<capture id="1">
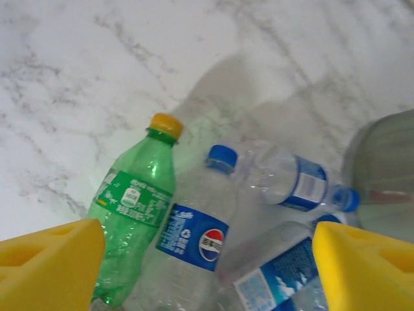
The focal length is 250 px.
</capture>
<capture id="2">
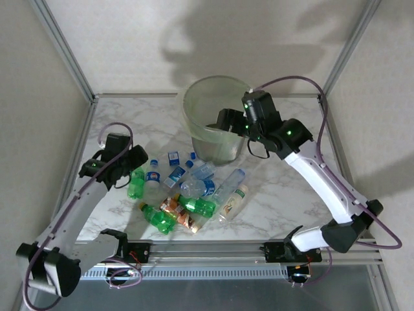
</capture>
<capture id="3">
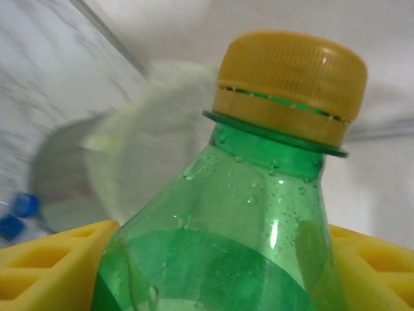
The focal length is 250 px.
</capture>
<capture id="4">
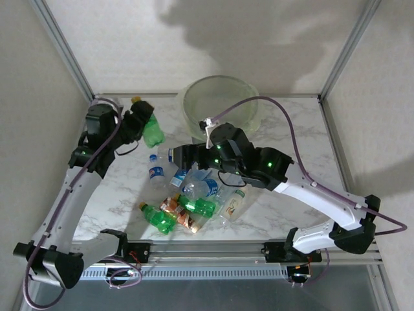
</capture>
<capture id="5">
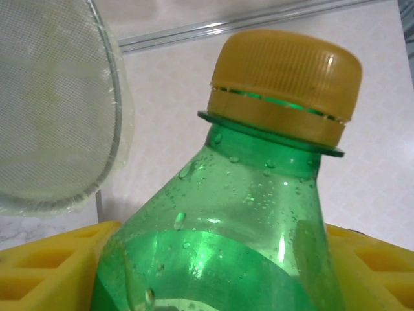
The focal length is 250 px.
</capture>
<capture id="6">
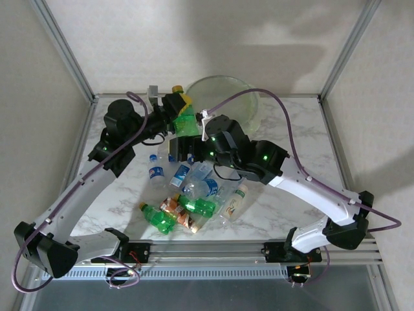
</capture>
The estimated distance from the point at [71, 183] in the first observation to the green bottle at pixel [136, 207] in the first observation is 8 cm.
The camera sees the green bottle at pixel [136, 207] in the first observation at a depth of 19 cm.
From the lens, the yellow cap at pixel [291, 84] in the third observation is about 6 cm away.
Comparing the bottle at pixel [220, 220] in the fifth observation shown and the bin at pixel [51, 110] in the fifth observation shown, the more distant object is the bin.
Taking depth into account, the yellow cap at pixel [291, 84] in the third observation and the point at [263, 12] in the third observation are 48 cm apart.
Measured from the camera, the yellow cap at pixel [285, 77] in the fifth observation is 6 cm away.
